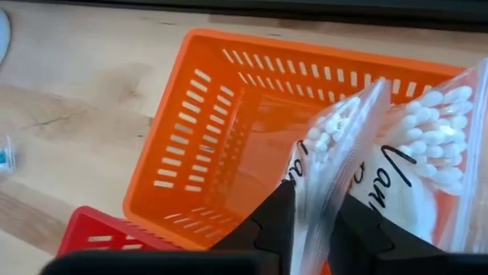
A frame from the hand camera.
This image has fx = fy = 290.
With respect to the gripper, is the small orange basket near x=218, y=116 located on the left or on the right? left
